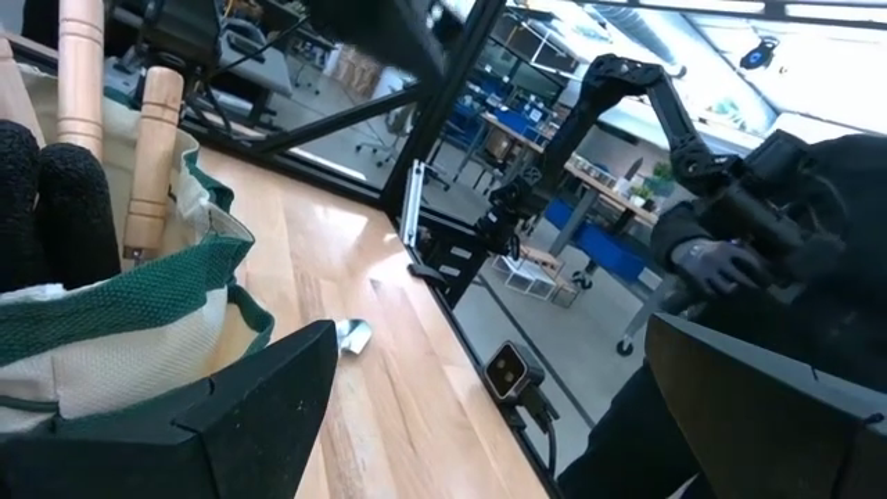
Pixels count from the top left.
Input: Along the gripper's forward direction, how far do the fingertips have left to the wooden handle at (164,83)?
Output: Approximately 13.6cm.
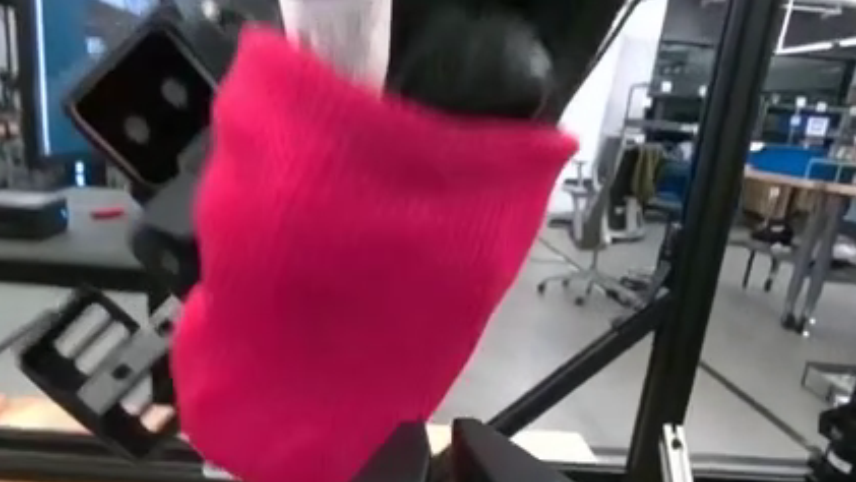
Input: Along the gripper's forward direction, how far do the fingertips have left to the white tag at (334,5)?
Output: Approximately 2.1cm.
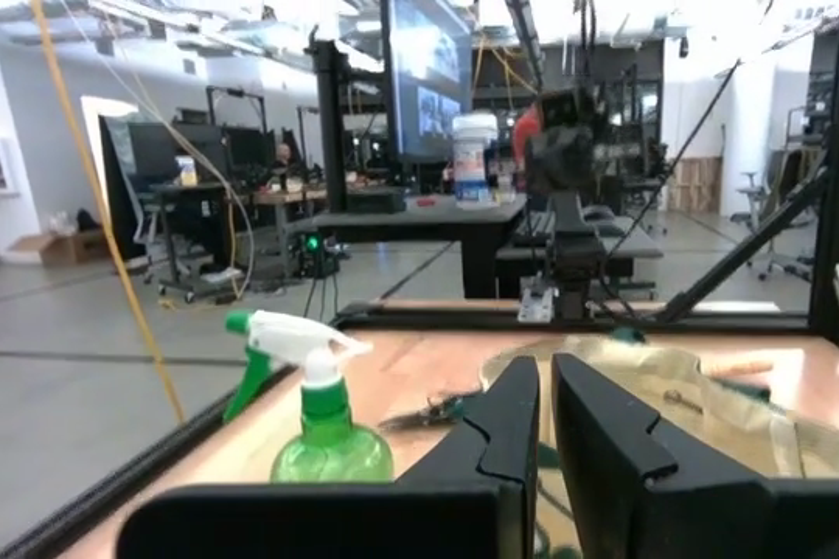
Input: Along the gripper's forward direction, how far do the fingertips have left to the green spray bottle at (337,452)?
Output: Approximately 16.0cm.
